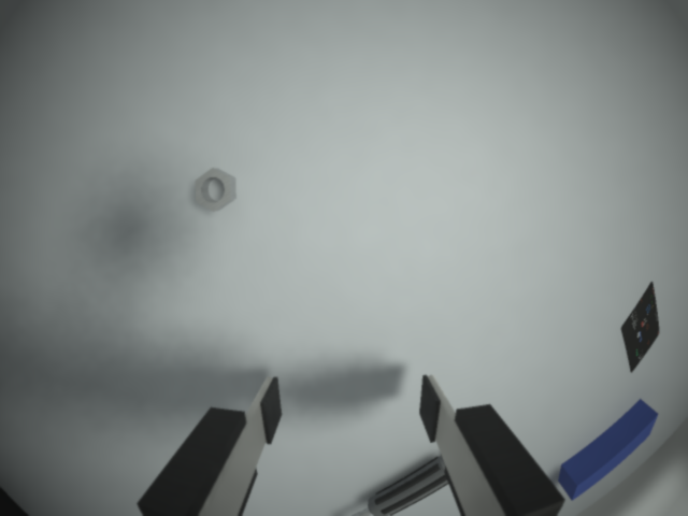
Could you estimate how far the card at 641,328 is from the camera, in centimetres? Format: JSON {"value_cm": 16.9}
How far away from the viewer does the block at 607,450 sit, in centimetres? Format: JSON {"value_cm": 18.3}
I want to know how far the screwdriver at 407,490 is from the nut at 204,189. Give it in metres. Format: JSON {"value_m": 0.222}
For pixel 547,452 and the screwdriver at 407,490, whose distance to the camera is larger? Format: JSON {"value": "pixel 547,452"}
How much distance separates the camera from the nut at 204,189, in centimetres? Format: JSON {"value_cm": 11.8}
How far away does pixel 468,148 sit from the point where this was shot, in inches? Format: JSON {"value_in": 4.9}
